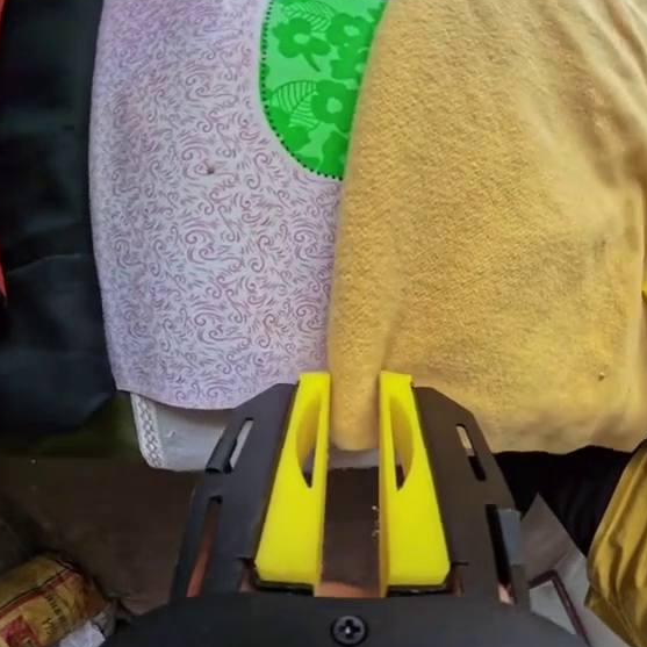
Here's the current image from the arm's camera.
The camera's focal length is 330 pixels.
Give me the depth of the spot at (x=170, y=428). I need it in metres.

0.161m.

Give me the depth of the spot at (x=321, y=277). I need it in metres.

0.142m.

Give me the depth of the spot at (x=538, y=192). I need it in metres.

0.125m.

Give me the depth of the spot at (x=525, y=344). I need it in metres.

0.136m.

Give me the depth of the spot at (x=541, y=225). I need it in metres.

0.127m.

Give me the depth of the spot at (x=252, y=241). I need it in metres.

0.130m.

